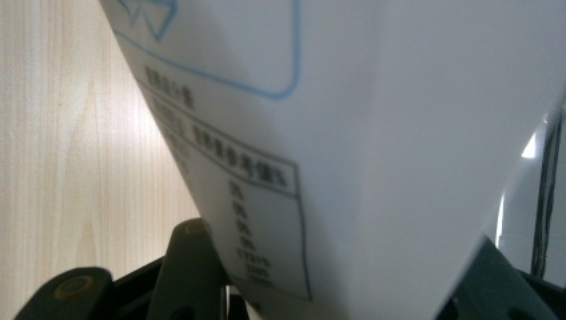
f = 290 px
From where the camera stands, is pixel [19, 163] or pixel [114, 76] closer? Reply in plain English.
Pixel [19, 163], I think.
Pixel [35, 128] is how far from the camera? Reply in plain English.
About 14.0 cm from the camera.
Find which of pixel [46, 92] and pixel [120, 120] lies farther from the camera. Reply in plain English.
My answer is pixel [120, 120].
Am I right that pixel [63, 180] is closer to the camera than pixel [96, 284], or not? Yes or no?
No.
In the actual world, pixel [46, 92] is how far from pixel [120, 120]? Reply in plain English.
Estimated: 6.3 cm.
